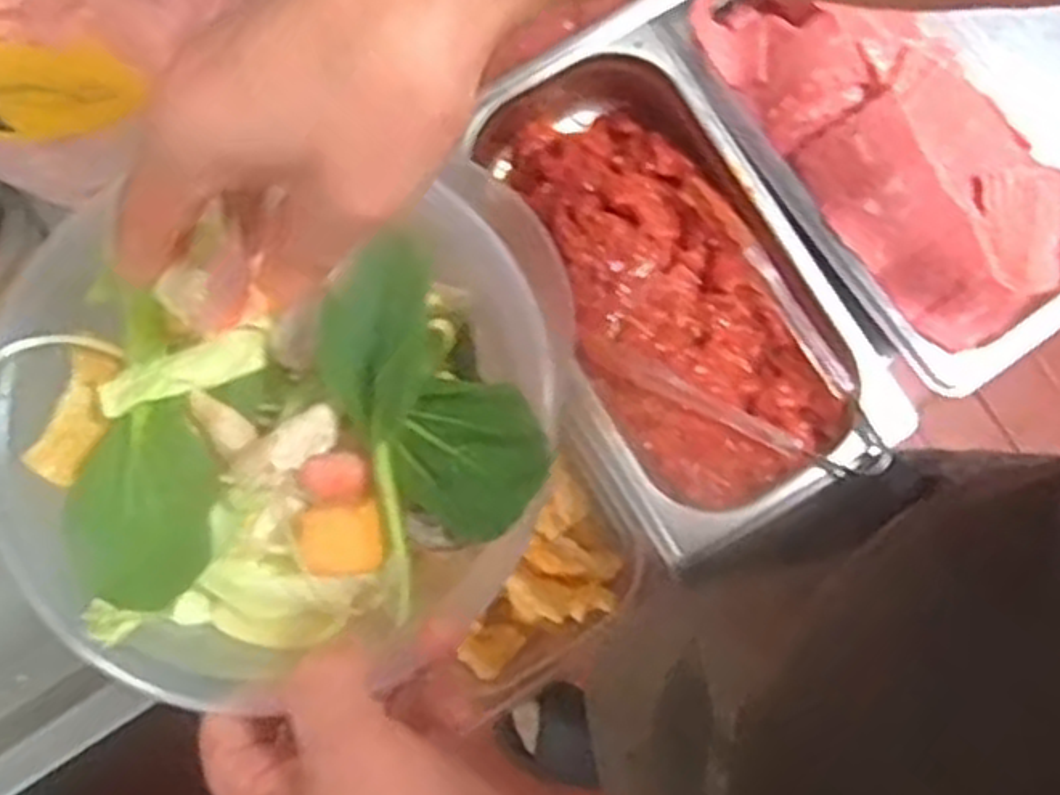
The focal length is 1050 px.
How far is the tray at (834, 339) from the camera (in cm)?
68.3
